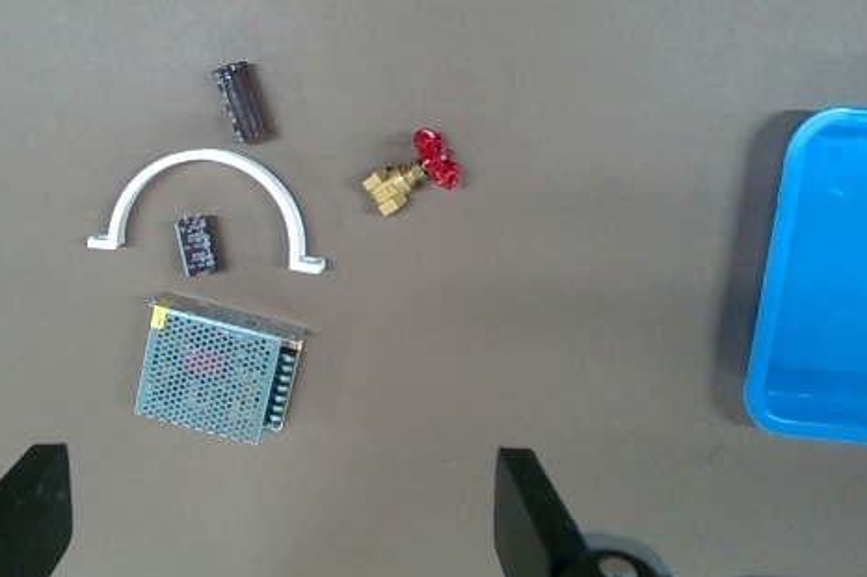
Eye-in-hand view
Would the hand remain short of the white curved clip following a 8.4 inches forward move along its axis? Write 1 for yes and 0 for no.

1

